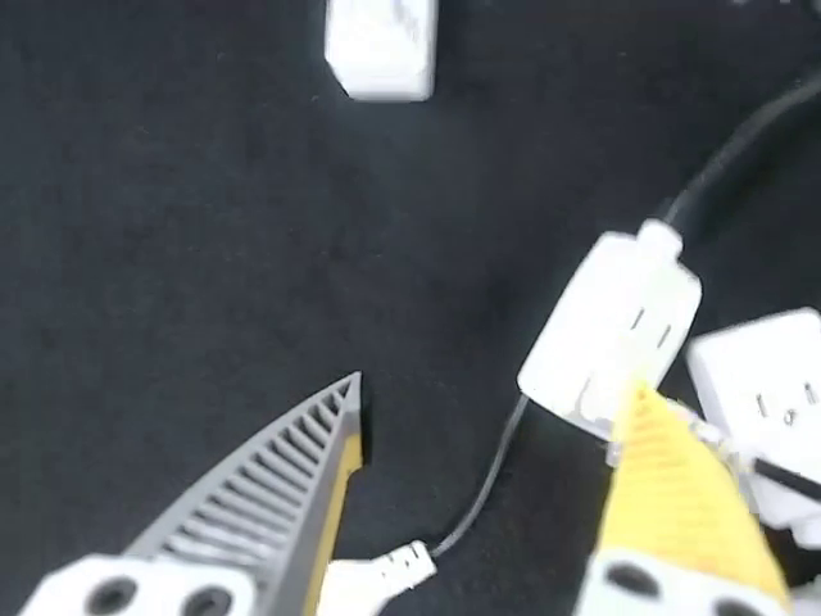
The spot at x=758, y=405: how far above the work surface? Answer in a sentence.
It's 0.7 in up.
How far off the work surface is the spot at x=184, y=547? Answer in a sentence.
Its height is 4.3 in.
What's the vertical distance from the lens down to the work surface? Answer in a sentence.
The camera is at 7.4 in.
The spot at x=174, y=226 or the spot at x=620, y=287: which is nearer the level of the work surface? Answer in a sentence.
It's the spot at x=174, y=226.
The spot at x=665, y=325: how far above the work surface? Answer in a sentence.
Its height is 0.8 in.
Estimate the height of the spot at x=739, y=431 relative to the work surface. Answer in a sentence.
It's 0.7 in up.
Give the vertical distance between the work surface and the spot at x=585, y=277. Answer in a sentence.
It's 0.7 in up.
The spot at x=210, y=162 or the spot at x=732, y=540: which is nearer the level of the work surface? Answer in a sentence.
It's the spot at x=210, y=162.
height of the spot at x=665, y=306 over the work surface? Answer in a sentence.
Its height is 0.8 in.
